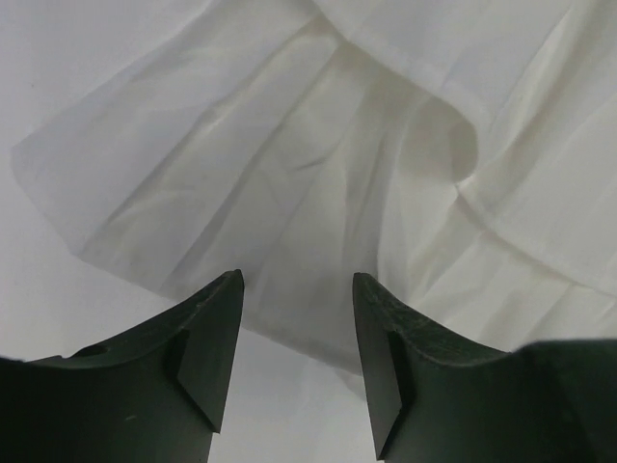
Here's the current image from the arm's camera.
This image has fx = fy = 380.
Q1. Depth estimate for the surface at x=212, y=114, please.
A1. The depth is 15.0cm.

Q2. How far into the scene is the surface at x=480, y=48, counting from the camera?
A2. Maybe 14.6cm.

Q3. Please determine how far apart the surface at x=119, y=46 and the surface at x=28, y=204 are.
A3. Best guess: 7.8cm.

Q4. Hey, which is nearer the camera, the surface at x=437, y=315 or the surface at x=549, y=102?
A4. It's the surface at x=549, y=102.

